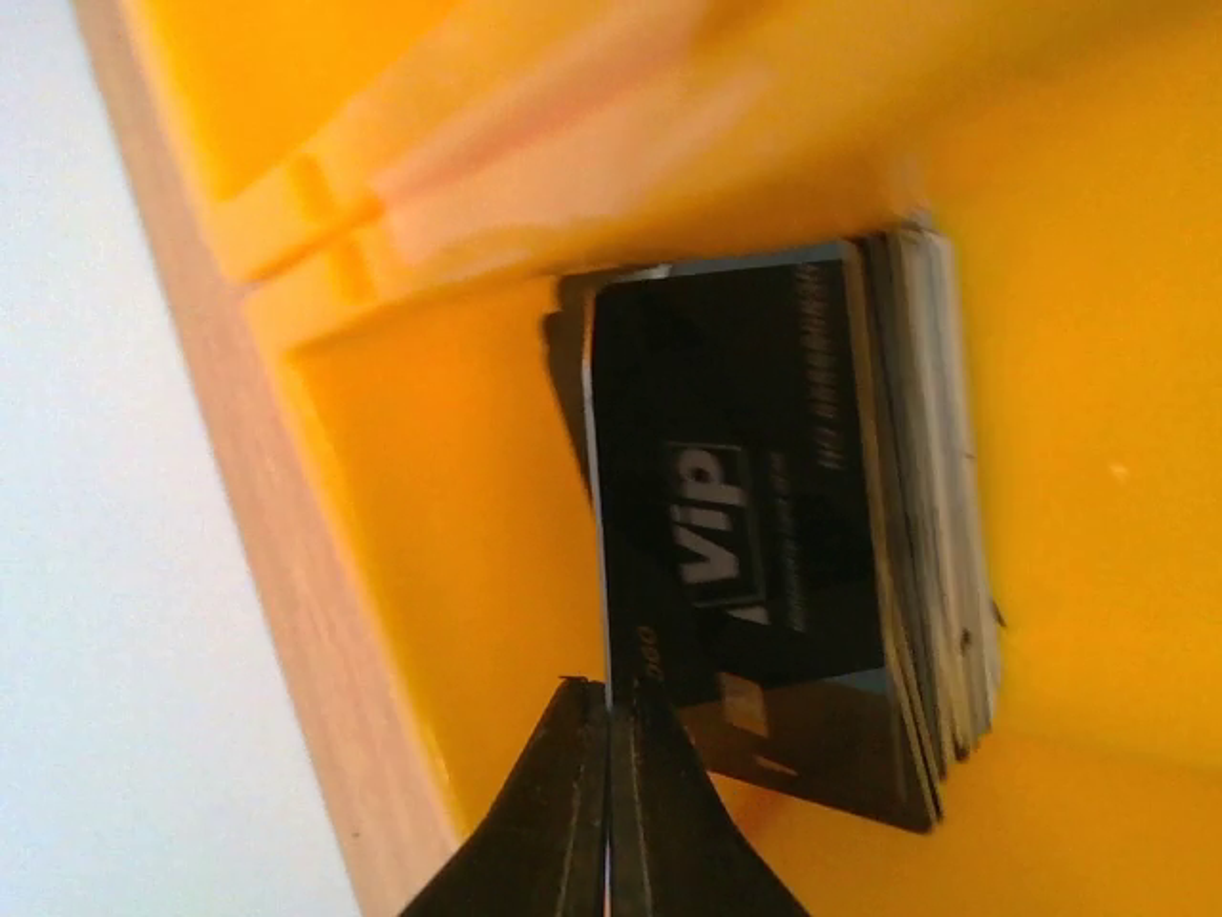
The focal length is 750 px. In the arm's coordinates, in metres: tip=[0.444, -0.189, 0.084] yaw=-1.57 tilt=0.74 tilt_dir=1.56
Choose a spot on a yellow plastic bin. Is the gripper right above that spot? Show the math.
Yellow plastic bin: pixel (1054, 128)
Spot straight below the gripper: (718, 630)
Error right in the picture ≈ 0.020 m
Error up in the picture ≈ 0.068 m
Picture right, in the arm's axes = (cos(yaw), sin(yaw)) = (cos(-1.57), sin(-1.57)) = (0.001, -1.000)
Picture up, in the arm's axes = (-sin(yaw), cos(yaw)) = (1.000, 0.001)
Move = error right × picture right + error up × picture up = 0.020 × (0.001, -1.000) + 0.068 × (1.000, 0.001) = (0.068, -0.020) m
Target = tip + move = (0.444, -0.189) + (0.068, -0.020) = (0.512, -0.209) m
Length of the move = √(0.068² + (-0.020)²) = 0.071 m
Lined up (within 0.02 m)? 0.071 ≥ 0.02, so no
